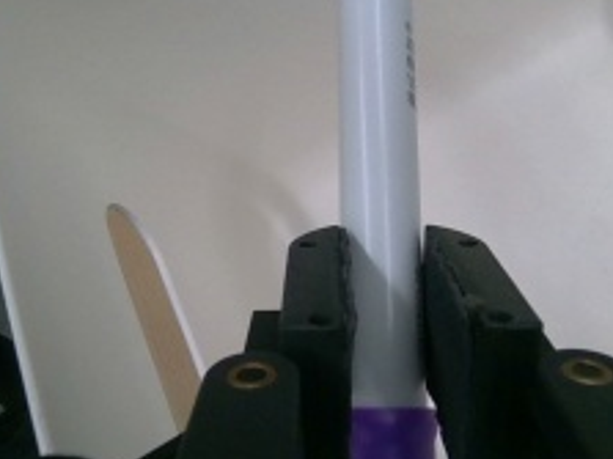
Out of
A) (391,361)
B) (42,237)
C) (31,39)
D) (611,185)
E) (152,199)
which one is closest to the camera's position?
(391,361)

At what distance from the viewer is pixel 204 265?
19.5 centimetres

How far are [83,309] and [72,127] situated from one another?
2.34 inches

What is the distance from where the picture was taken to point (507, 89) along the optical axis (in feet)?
0.812

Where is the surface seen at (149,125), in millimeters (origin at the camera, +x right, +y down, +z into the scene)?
(-48, -32, 187)

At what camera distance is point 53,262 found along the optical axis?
0.118 metres

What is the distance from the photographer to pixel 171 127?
194 mm

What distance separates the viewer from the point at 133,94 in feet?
0.581

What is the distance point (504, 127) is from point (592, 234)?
57mm

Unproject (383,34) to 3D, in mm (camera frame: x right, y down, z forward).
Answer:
(14, -36, 111)

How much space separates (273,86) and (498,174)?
0.097 m

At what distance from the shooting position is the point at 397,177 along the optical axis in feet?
0.328

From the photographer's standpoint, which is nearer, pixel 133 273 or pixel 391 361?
pixel 391 361

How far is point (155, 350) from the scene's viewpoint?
0.442ft

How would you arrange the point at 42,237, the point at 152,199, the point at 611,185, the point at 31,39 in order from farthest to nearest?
the point at 611,185, the point at 152,199, the point at 31,39, the point at 42,237

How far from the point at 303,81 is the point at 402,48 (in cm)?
10.2

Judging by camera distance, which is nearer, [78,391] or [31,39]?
[78,391]

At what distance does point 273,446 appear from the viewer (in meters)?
0.057

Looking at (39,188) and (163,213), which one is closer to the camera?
(39,188)

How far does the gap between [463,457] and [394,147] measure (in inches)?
2.03

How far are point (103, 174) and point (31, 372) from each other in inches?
2.99

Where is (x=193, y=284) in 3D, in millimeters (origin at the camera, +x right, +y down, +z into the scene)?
(-34, 17, 181)

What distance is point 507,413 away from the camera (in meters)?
0.072
